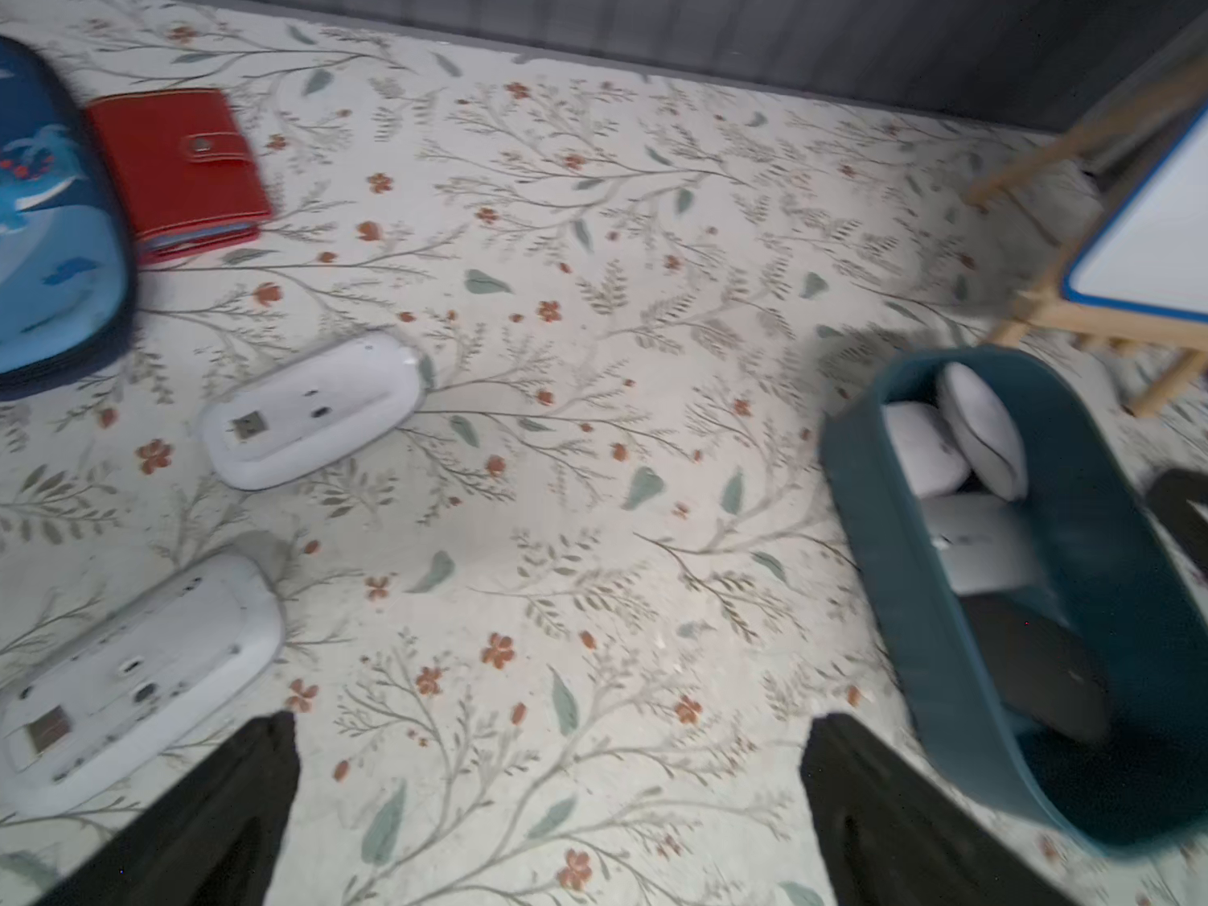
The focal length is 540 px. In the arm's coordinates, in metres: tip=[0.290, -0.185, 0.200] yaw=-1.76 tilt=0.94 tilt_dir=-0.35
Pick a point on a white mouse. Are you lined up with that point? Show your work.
White mouse: pixel (937, 467)
Where the gripper would land if it went straight down: (459, 723)
Offset right in the picture ~ 0.288 m
Offset up in the picture ~ 0.134 m
Picture right, in the arm's axes = (cos(yaw), sin(yaw)) = (cos(-1.76), sin(-1.76)) = (-0.188, -0.982)
Picture up, in the arm's axes = (-sin(yaw), cos(yaw)) = (0.982, -0.188)
Move = offset right * picture right + offset up * picture up = 0.288 * (-0.188, -0.982) + 0.134 * (0.982, -0.188) = (0.077, -0.308) m
New position = tip + move = (0.290, -0.185) + (0.077, -0.308) = (0.367, -0.493) m
Length of the move = sqrt(0.077**2 + (-0.308)**2) = 0.317 m
Lined up (within 0.02 m)? 0.317 >= 0.02, so no
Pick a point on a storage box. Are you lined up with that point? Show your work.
Storage box: pixel (1173, 772)
Where the gripper would land if it went straight down: (459, 723)
Offset right in the picture ~ 0.372 m
Offset up in the picture ~ -0.024 m
Picture right, in the arm's axes = (cos(yaw), sin(yaw)) = (cos(-1.76), sin(-1.76)) = (-0.188, -0.982)
Picture up, in the arm's axes = (-sin(yaw), cos(yaw)) = (0.982, -0.188)
Move = offset right * picture right + offset up * picture up = 0.372 * (-0.188, -0.982) + (-0.024) * (0.982, -0.188) = (-0.094, -0.361) m
New position = tip + move = (0.290, -0.185) + (-0.094, -0.361) = (0.196, -0.546) m
Length of the move = sqrt((-0.094)**2 + (-0.361)**2) = 0.373 m
Lined up (within 0.02 m)? 0.373 >= 0.02, so no
